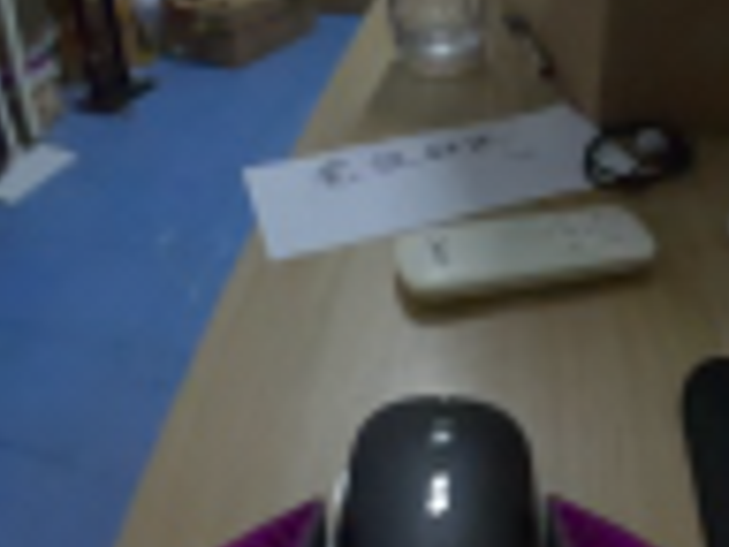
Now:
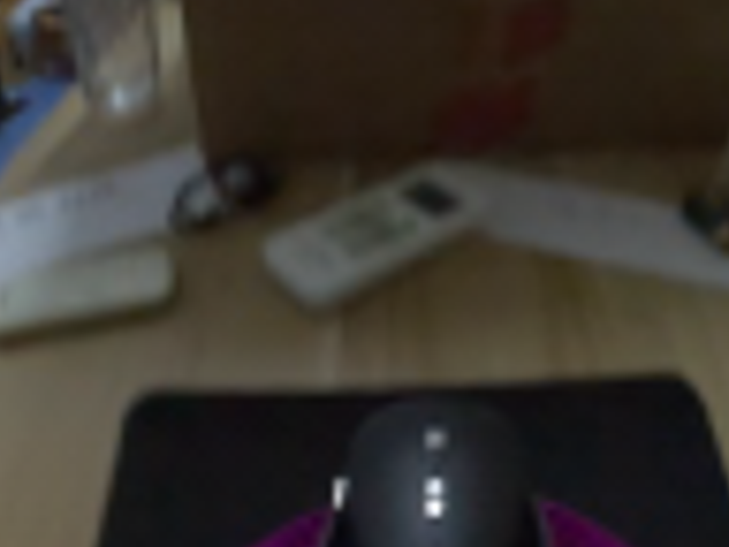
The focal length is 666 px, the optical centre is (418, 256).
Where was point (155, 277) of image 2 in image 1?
[638, 237]
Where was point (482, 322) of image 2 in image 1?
out of view
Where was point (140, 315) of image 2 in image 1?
[617, 279]
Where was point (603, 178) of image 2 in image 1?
out of view
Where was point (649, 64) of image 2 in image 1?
out of view
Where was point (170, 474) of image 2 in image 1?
out of view
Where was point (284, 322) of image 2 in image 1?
out of view
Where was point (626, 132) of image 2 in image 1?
out of view
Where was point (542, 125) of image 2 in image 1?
out of view
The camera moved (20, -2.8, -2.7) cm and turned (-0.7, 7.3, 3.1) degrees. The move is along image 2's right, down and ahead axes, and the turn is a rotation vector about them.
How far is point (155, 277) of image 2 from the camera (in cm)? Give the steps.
Same point in image 1: (638, 237)
Lens distortion: too large to triangulate
Depth by eye ≈ 33.3 cm
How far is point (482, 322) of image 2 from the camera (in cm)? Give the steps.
Same point in image 1: out of view, so can't triangulate
Depth by eye ≈ 33.5 cm
